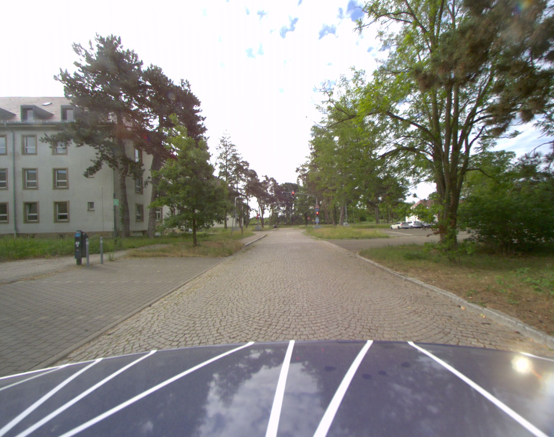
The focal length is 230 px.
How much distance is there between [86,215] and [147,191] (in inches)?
286

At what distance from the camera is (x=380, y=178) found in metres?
9.72

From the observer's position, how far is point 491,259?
8150mm

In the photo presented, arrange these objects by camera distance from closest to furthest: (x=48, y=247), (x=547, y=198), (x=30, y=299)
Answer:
(x=30, y=299), (x=547, y=198), (x=48, y=247)

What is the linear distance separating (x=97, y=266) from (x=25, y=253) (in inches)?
173

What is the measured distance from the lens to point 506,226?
788 centimetres

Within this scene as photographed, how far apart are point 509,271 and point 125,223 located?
26.3 m

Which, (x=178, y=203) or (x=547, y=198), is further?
(x=178, y=203)

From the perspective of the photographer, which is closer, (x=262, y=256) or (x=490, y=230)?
(x=490, y=230)

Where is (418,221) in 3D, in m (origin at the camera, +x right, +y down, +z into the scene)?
(4.22, 0.11, 6.58)

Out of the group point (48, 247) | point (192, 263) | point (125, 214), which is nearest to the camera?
point (192, 263)

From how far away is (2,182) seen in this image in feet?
85.0

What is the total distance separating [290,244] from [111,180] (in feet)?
66.5

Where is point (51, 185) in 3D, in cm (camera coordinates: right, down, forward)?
(-2302, -337, 2552)

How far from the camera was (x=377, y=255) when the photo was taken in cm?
928

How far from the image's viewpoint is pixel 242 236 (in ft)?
81.4

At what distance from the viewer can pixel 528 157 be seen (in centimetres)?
675

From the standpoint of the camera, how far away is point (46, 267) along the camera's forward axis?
983 centimetres

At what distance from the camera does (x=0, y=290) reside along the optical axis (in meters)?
6.76

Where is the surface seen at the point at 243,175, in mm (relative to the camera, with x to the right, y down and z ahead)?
(-8881, -11879, 65357)

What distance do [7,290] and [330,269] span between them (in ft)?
30.6

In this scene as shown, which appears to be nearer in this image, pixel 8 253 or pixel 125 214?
pixel 8 253

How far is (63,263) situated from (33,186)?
2367 centimetres
